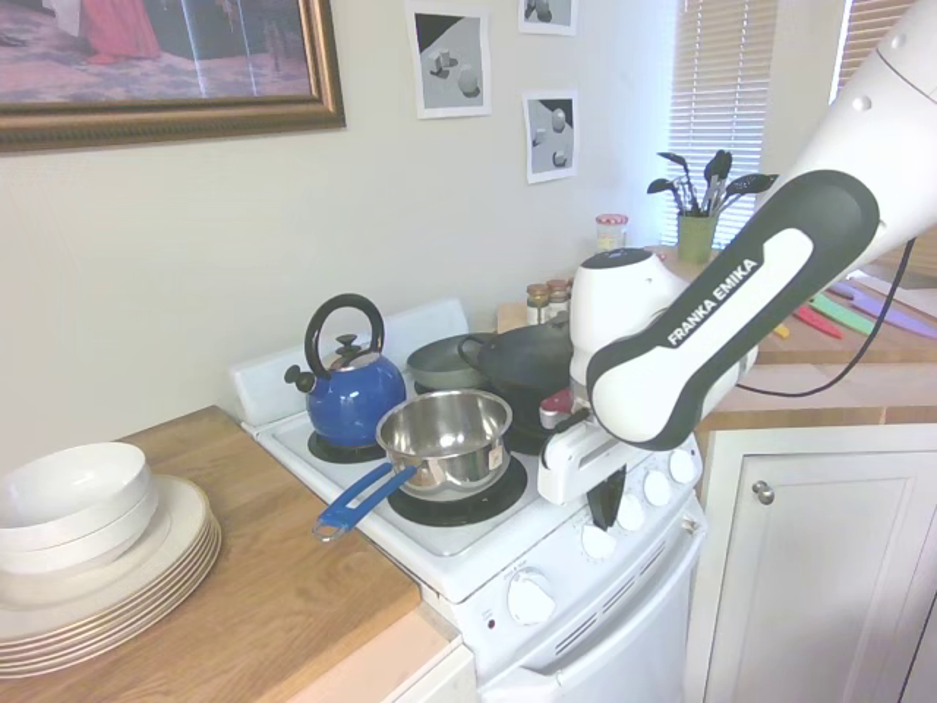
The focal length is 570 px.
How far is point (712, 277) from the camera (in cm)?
39.3
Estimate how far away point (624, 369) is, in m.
0.45
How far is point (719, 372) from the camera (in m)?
0.41
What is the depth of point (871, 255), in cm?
35.8
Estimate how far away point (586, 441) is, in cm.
59.5
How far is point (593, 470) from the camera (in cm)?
62.1
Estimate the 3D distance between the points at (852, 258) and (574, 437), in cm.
30.9
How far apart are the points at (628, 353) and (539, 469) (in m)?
0.21
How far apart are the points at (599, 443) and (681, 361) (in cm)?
21.2
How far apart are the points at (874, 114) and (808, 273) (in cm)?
9.6
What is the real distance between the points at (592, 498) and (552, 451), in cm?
14.1
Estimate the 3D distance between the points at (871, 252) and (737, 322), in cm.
8.6
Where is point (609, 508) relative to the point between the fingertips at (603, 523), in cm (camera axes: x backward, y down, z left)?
2.6, -2.5, -0.1
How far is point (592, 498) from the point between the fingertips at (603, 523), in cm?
4.8
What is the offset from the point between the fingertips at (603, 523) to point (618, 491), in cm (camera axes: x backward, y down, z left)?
2.6, -4.6, -1.1
